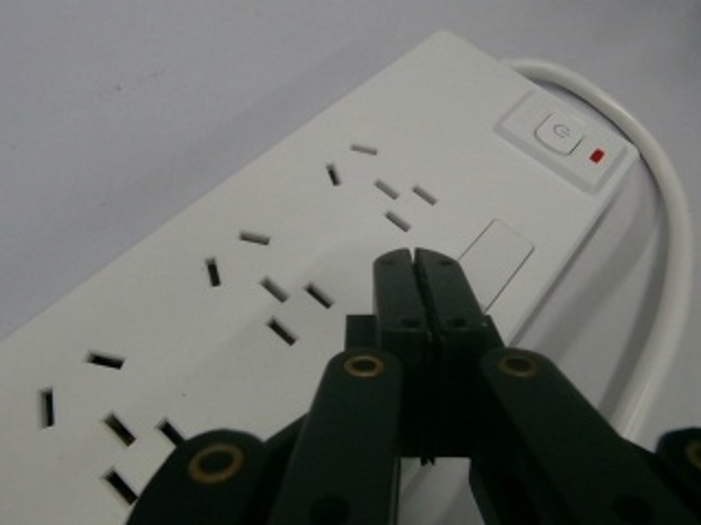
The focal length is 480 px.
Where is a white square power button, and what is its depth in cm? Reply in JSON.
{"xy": [559, 132], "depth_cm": 15.3}
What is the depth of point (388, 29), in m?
0.211
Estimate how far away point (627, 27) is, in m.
0.236
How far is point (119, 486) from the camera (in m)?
0.093
